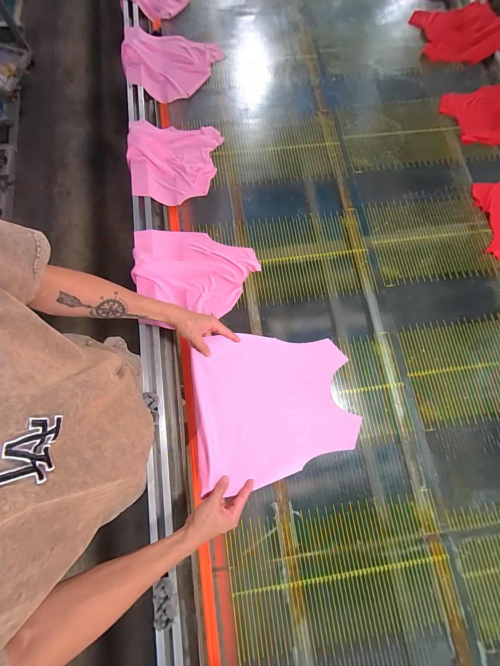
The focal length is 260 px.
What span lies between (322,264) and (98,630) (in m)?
0.862

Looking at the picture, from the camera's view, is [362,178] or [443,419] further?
[362,178]

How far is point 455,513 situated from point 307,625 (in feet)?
1.379

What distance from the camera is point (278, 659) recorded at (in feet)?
1.758

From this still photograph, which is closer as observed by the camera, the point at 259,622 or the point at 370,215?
the point at 259,622

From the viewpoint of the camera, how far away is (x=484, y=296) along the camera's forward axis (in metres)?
0.781

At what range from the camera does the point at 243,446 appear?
0.616m

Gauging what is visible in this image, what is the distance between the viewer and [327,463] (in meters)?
0.644

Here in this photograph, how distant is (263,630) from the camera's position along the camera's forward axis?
55.2 cm

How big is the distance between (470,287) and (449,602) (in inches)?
30.89

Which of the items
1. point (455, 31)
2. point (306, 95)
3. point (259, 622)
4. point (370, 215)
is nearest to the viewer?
point (259, 622)

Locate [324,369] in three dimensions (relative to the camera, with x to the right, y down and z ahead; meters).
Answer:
(0.195, 0.099, 0.699)

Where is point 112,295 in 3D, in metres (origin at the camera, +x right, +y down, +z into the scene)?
(-0.253, -0.068, 0.484)

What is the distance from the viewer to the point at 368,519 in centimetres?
61.7

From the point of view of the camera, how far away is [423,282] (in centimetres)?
79.0

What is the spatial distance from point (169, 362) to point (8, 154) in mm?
2005

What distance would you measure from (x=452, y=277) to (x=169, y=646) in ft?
3.753

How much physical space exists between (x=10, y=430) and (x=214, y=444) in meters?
0.437

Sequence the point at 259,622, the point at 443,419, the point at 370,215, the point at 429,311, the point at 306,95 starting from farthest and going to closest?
the point at 306,95
the point at 370,215
the point at 429,311
the point at 443,419
the point at 259,622

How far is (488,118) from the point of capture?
3.230ft

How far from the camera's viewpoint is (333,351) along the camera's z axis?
70.9 centimetres

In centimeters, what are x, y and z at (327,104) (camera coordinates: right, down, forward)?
(27.6, -81.9, 97.8)

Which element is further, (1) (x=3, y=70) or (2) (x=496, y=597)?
(1) (x=3, y=70)
